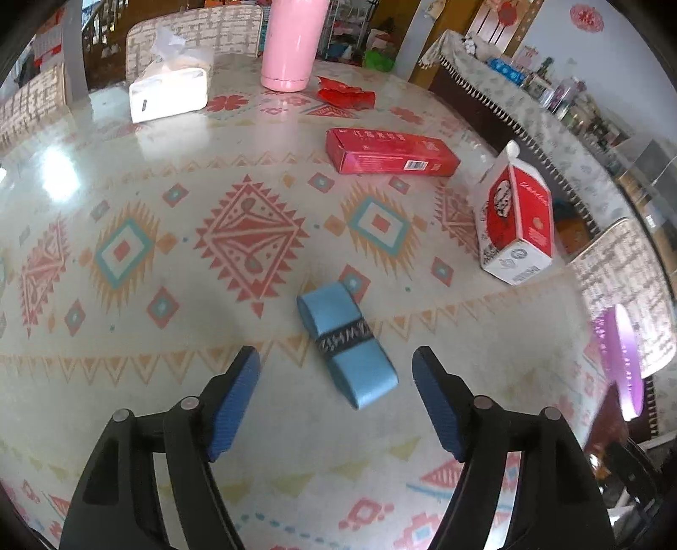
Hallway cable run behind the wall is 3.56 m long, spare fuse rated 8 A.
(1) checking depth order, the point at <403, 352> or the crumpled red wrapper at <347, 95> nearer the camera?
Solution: That would be the point at <403, 352>.
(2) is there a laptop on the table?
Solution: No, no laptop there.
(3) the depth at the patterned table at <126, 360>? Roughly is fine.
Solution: It's 10 centimeters away.
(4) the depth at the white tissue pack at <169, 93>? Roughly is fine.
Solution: Roughly 18 centimeters.
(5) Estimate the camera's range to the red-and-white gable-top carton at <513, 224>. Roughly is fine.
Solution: 16 centimeters or so.
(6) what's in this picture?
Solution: A two-fingered gripper is over a patterned table with a light blue block wrapped in a dark band, a red box, a red and white carton, a pink bottle and a white tissue pack on it.
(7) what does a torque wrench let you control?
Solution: How tightly a fastener is turned.
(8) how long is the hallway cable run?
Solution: The hallway cable run is 3.56 m long.
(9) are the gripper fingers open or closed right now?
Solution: The gripper fingers are open.
